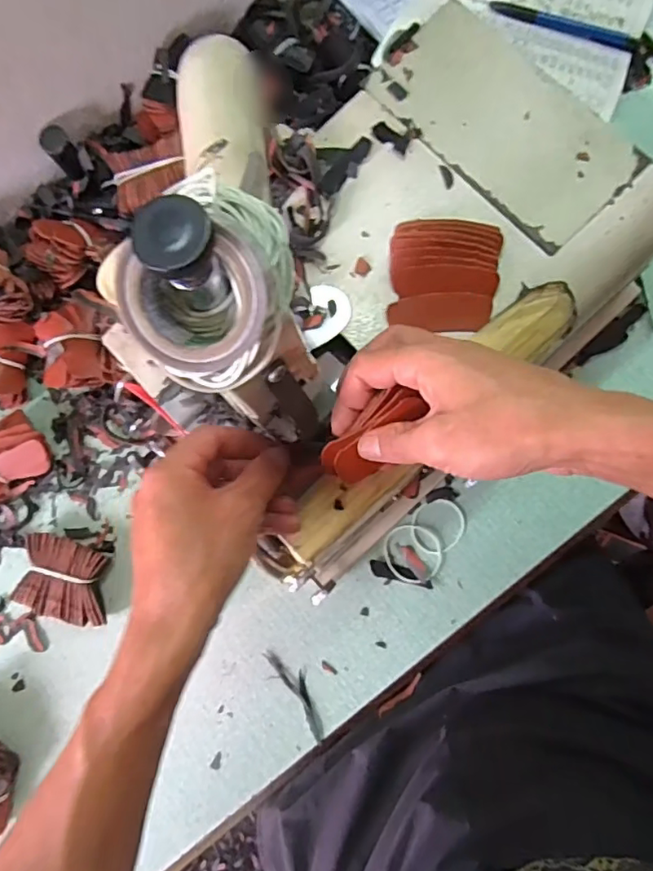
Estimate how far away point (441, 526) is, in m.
0.50
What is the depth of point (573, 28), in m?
0.51
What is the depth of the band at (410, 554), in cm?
49.0
